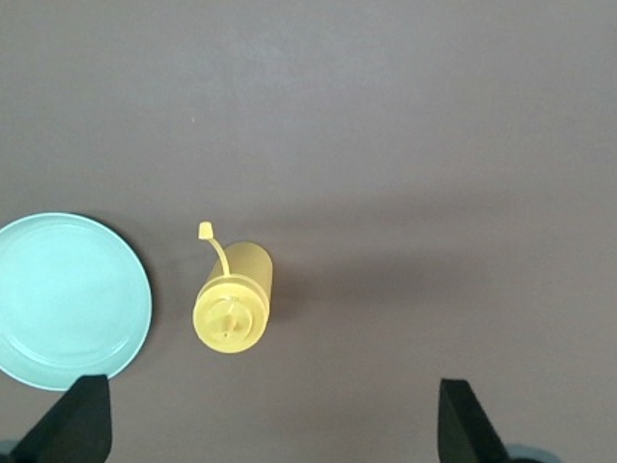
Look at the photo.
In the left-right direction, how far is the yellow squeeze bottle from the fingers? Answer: left 54 mm
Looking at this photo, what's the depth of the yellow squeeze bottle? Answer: ~459 mm
